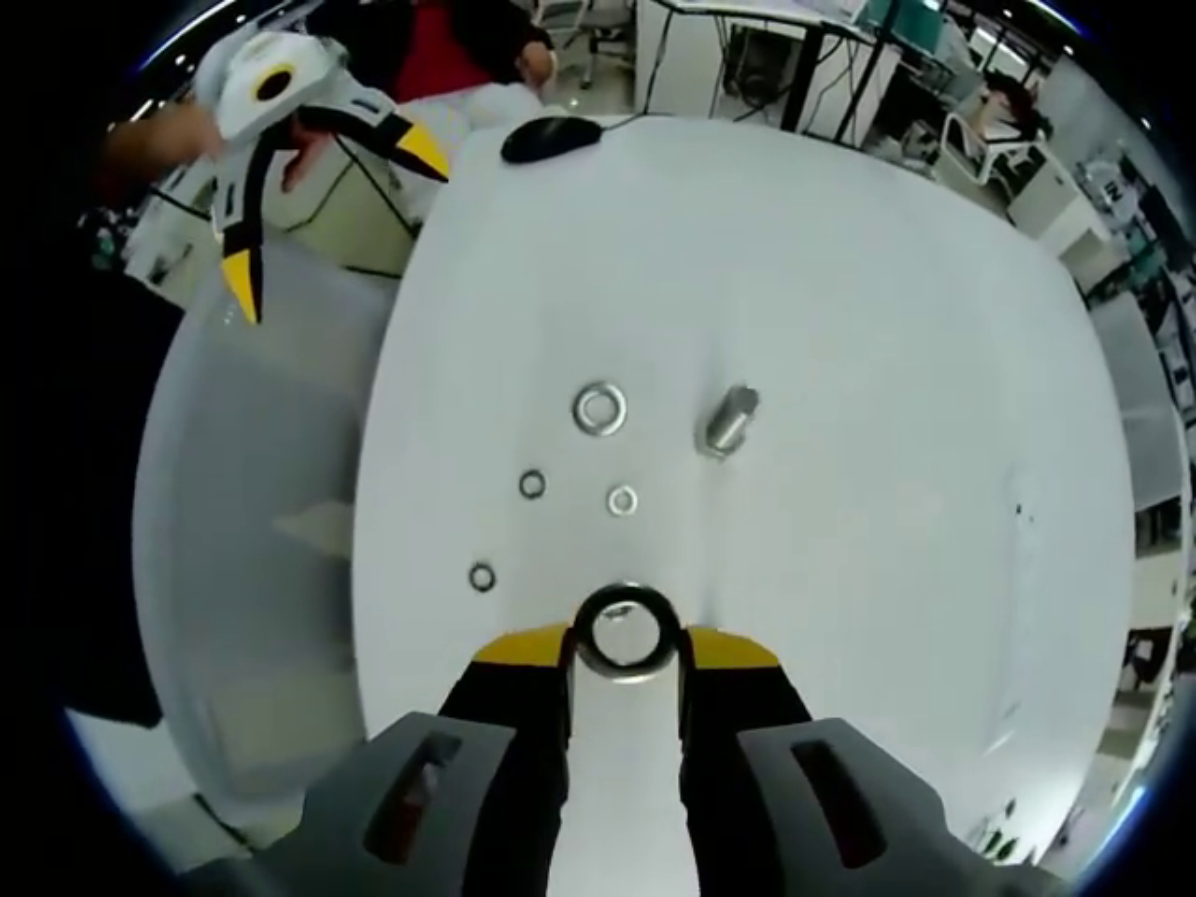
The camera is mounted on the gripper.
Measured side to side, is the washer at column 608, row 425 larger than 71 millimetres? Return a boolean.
false
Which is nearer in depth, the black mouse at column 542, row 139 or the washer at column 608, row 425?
the washer
